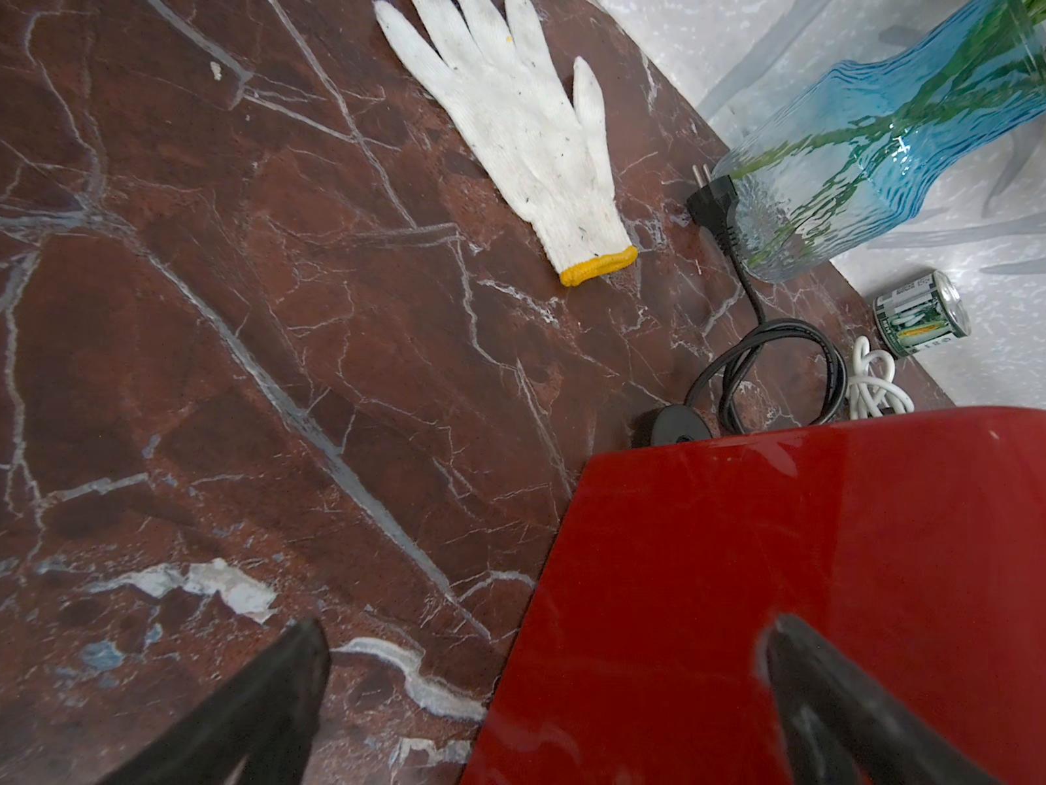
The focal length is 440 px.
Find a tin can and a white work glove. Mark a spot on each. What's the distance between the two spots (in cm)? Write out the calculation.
Tin can: at (921, 314), depth ≈ 48.2 cm
White work glove: at (537, 140), depth ≈ 28.9 cm
Gap in the image plane ≈ 42.5 cm
Depth gap = 48.2 − 28.9 = 19.3 cm
Straight-line distance = √(gap in the image plane² + depth gap²) = √(42.5² + 19.3²) = 46.7 cm
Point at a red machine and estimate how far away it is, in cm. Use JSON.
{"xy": [964, 541], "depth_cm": 11.3}
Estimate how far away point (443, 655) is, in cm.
19.7
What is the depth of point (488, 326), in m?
0.248
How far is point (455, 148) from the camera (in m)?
0.264
